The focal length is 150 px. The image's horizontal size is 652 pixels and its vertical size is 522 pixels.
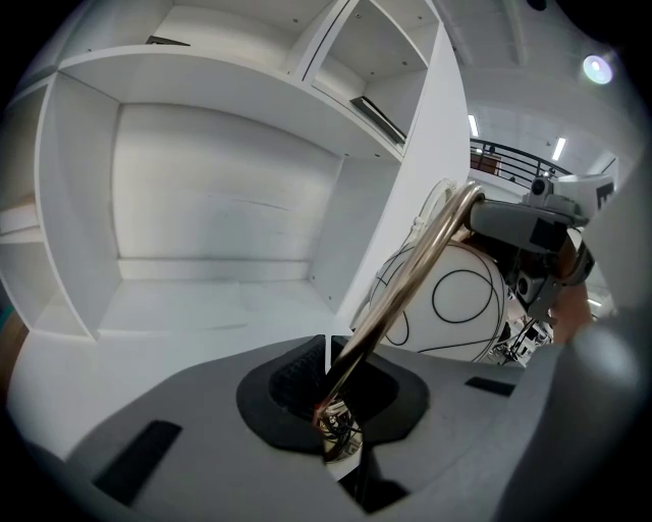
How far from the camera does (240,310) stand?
39.1 cm

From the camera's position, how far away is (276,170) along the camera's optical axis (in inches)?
16.03

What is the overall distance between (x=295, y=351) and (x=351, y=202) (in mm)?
456

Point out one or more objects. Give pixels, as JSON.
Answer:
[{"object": "brass tube", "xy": [392, 305]}]

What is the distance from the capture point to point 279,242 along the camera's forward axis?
52.8cm

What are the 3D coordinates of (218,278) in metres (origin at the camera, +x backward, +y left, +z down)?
(-0.451, 0.363, 0.061)

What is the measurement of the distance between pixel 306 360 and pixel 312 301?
479mm

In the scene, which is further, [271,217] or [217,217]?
[271,217]

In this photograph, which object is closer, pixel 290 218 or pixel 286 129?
pixel 286 129

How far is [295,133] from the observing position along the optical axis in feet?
1.189

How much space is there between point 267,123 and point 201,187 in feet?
0.812

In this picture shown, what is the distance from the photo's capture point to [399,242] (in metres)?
1.020

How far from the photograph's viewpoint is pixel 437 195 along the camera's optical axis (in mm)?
941

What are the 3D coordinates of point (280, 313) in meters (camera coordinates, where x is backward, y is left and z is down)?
(-0.443, 0.141, 0.161)

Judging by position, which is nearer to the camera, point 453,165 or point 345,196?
point 345,196

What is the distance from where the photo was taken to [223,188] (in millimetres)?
352

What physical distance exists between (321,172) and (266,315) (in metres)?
0.489

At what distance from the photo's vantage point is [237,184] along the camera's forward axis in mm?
369
